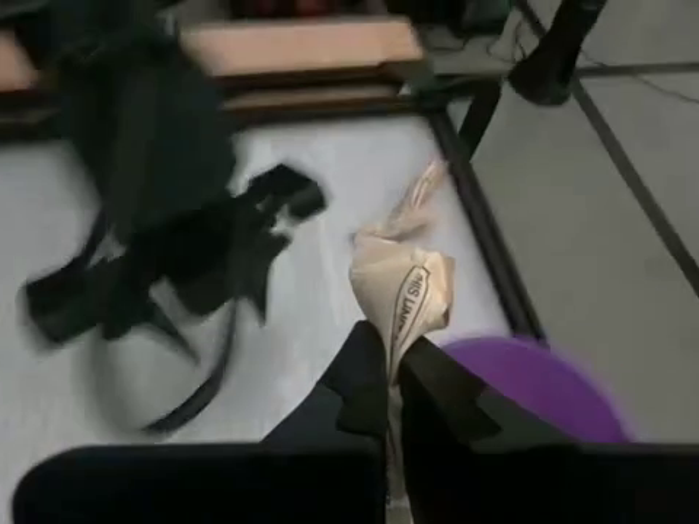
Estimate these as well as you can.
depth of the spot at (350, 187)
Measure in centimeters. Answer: Approximately 48.7 cm
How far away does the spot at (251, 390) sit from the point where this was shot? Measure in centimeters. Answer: Approximately 37.3 cm
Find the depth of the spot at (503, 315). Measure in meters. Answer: Approximately 0.432 m
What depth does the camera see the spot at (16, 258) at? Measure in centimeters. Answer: Approximately 40.6 cm
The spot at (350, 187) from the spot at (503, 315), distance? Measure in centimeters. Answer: Approximately 19.5 cm
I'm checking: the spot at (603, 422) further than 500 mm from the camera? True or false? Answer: False
